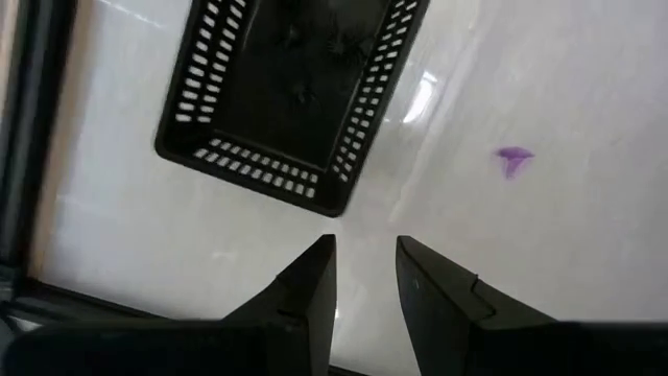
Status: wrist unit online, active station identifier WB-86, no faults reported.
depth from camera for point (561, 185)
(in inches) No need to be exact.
10 inches
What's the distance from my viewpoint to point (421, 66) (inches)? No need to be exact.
9 inches
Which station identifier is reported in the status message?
WB-86
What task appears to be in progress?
The gripper may be about to pick up the small purple item, possibly to place it in the basket, although this is not certain.
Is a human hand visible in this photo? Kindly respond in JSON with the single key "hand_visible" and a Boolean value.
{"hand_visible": false}
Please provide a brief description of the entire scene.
The photo looks down on a glossy, whitish surface that reflects light in places. A black basket with slotted sides lies near the top, and a small purple object or mark is visible to the right. Two dark gripper fingers extend into view from the bottom, and a dark frame runs along the left side.
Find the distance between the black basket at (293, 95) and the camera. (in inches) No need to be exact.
9 inches
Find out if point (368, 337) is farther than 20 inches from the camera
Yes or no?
no
